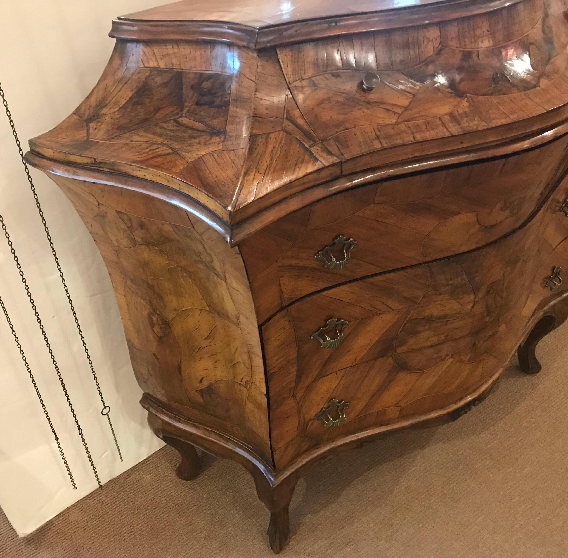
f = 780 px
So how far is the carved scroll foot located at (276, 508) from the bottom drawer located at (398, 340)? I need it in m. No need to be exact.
0.5 m

